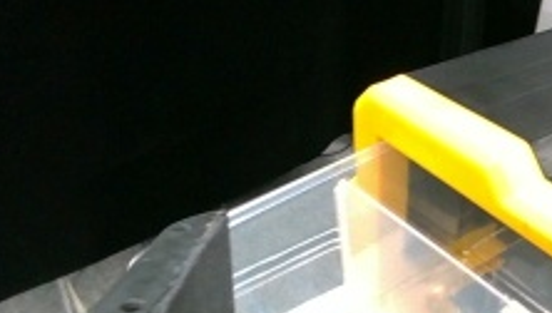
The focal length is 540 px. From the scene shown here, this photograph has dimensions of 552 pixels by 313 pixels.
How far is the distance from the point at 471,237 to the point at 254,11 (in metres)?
1.12

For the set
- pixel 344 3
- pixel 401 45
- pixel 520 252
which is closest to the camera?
pixel 520 252

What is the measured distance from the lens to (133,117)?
126.2cm

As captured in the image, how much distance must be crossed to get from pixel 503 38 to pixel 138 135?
2.960 feet

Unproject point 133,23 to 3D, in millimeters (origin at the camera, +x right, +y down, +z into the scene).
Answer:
(-278, -261, 1158)

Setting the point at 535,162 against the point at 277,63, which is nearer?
the point at 535,162

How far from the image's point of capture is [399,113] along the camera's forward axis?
182 millimetres

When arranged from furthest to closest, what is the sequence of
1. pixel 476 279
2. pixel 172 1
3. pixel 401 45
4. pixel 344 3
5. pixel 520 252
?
1. pixel 401 45
2. pixel 344 3
3. pixel 172 1
4. pixel 520 252
5. pixel 476 279

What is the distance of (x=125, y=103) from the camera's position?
4.058ft

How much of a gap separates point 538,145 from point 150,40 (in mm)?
1113

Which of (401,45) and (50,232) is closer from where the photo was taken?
(50,232)

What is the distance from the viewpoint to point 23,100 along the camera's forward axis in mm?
1149

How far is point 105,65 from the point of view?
3.869ft

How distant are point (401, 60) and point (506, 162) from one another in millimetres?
1354

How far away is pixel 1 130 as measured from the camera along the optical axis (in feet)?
3.81

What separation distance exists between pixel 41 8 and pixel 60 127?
0.810 ft

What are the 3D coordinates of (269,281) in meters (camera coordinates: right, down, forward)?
(-0.002, 0.047, 0.199)

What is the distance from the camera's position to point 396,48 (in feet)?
4.68

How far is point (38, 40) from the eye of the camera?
1105 millimetres

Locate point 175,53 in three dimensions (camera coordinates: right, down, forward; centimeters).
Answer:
(-20.9, -21.7, 122.6)

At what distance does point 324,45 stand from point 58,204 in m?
0.72

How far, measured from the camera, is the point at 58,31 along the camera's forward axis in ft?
3.64

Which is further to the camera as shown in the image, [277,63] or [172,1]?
[277,63]
